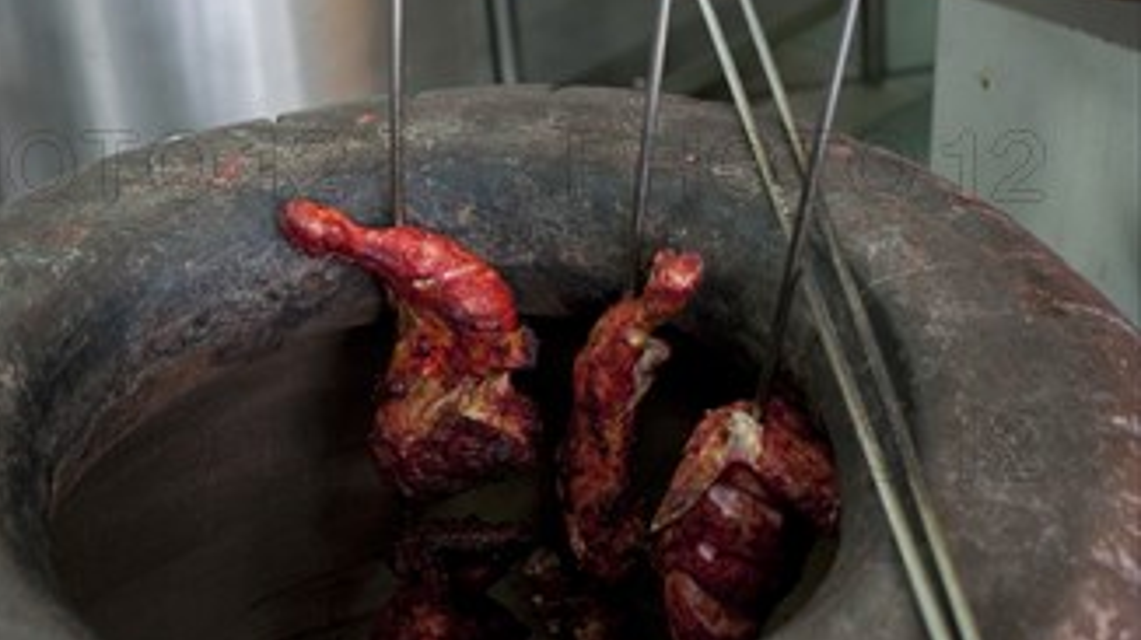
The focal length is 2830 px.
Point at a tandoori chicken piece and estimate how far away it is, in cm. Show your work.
Pixel: (614, 417)
Edges: (586, 571), (659, 253)
Size in the image = √((659 − 586)² + (571 − 253)²) = 326 px
Real size ≈ 16.4 cm
Depth = focal length × real size / size in the image = 2830 × 16.4 / 326 = 142.4 cm
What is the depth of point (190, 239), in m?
1.433
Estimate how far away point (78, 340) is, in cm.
138.2
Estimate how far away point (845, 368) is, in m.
1.302
